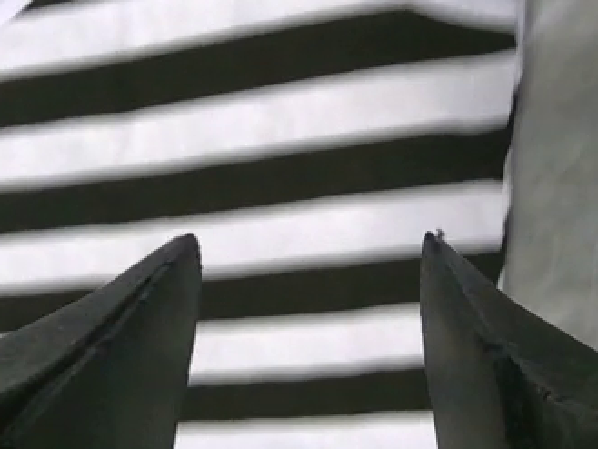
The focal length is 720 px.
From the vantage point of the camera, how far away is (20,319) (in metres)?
0.274

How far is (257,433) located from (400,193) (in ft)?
0.339

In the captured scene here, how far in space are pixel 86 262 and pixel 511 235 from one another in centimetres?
14.7

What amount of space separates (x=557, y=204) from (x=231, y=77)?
0.356 feet

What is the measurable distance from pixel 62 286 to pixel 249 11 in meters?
0.122

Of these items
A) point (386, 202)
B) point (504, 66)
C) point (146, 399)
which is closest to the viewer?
point (146, 399)

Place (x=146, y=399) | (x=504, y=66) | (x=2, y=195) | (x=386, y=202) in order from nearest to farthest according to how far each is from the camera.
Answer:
(x=146, y=399)
(x=504, y=66)
(x=386, y=202)
(x=2, y=195)

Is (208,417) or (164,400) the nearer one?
(164,400)

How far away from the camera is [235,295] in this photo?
248 millimetres

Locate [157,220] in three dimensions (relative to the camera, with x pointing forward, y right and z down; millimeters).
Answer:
(248, -48, -2)

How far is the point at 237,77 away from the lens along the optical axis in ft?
0.741

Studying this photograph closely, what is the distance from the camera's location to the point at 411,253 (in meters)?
0.228

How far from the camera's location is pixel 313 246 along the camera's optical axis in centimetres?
23.6

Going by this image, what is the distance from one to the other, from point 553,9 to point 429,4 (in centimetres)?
3.5

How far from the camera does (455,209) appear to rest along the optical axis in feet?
0.724

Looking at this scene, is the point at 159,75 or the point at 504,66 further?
the point at 159,75

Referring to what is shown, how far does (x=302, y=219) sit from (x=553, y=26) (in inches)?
3.83

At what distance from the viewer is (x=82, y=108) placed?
242 millimetres

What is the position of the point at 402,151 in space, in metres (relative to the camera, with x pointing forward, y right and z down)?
(0.219, 0.032, -0.023)

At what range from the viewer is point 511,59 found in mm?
204

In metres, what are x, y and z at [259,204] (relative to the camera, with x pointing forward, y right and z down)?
(0.236, -0.013, -0.007)

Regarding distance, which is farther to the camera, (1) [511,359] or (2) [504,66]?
(2) [504,66]

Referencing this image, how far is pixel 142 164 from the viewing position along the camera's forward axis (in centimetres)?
24.3
